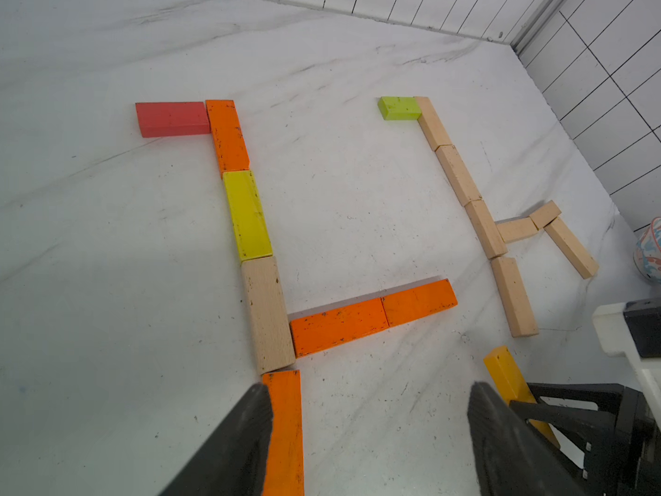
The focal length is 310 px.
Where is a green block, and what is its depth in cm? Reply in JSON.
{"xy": [396, 107], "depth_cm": 45.2}
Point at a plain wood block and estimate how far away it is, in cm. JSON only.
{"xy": [268, 317], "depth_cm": 26.2}
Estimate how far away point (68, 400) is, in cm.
20.6
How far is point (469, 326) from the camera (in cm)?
35.3
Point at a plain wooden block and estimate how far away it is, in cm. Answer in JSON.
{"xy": [558, 230], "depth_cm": 47.4}
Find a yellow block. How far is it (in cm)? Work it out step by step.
Location: (246, 212)
Edge pixels: (237, 171), (256, 257)
Apparent size = √((256 − 237)² + (257 − 171)²) = 88 px
Actual size ≈ 8.5 cm
Depth = focal length × actual size ÷ apparent size = 310 × 8.5 ÷ 88 = 29.9 cm
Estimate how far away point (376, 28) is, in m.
0.546
